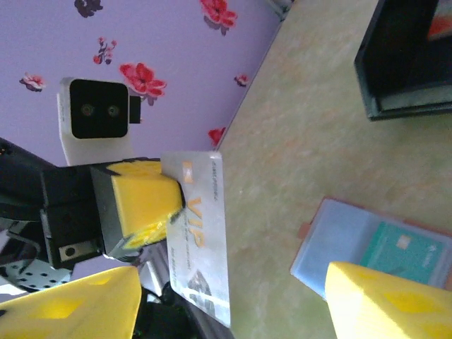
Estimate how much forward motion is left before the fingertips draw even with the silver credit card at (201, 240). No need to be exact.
Around 5cm forward.
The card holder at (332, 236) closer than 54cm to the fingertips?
yep
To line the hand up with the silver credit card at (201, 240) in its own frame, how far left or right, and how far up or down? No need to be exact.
Move the gripper 2cm left and 2cm down.
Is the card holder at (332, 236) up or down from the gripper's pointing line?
Go down.
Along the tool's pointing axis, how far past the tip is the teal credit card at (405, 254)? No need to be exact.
Roughly 11cm.
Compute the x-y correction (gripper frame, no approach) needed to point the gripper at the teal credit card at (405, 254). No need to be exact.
It's 15cm right and 9cm down.
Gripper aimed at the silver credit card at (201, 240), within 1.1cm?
nope
